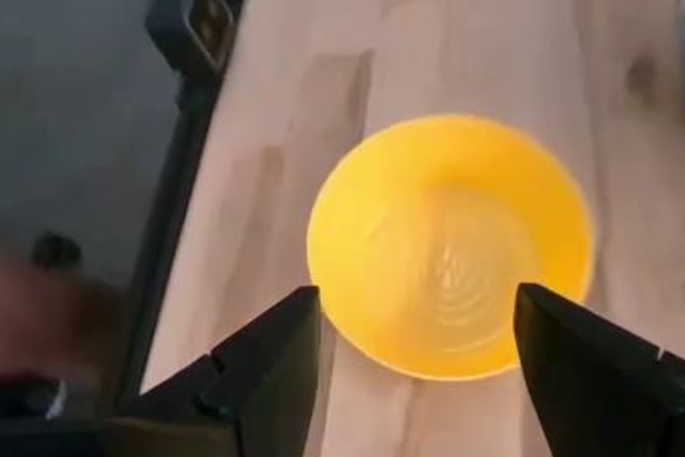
Is my end effector aligned on the single yellow bowl at (449,249) inside 3 centimeters?

no

Tell me the distance from the viewpoint to the single yellow bowl at (449,249). (in cm)

26.6

